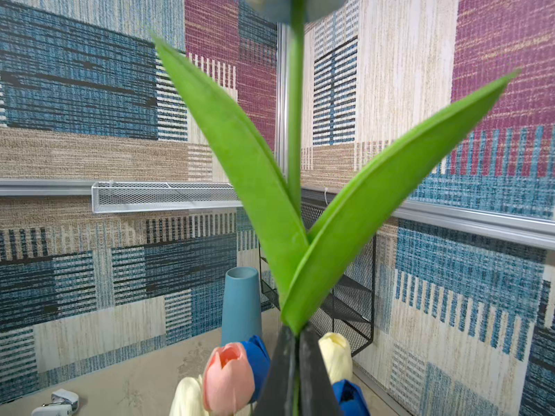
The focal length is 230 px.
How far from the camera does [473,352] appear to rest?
36.6 centimetres

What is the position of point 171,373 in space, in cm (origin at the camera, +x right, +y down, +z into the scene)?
(-23.5, 35.0, 55.4)

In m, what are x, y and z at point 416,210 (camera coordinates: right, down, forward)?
(0.242, 0.004, 0.389)

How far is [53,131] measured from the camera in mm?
535

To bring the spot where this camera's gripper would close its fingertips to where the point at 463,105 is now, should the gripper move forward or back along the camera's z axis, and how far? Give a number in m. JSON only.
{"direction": "back", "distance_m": 0.034}

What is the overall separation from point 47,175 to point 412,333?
2.699ft

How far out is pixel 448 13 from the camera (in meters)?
0.346

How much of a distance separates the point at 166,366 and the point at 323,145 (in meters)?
0.640

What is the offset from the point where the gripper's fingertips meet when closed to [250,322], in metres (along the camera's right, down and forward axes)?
(-0.064, 0.185, 0.428)

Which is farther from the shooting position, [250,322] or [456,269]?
[250,322]

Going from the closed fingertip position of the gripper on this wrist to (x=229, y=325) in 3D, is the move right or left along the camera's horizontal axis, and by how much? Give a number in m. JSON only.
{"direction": "left", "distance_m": 0.107}

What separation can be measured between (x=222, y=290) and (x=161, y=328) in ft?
0.602

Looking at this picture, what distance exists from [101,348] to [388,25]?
0.958 meters

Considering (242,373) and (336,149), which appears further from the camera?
(336,149)

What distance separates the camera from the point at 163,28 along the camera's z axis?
59.8 centimetres

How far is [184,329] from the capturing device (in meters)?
0.733

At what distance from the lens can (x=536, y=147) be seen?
0.279m

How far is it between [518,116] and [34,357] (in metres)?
1.011

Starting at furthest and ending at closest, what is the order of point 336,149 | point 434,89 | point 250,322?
point 336,149 → point 250,322 → point 434,89

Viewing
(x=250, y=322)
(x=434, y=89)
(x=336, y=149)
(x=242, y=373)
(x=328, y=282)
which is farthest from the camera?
(x=336, y=149)

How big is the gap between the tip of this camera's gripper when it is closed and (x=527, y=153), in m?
0.399

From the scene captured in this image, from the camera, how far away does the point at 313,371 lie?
0.224ft

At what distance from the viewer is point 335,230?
74 millimetres

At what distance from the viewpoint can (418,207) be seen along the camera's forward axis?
379mm

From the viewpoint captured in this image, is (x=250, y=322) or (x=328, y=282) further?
(x=250, y=322)

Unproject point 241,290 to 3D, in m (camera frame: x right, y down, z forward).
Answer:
(-0.074, 0.165, 0.509)

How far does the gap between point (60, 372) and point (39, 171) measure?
0.443m
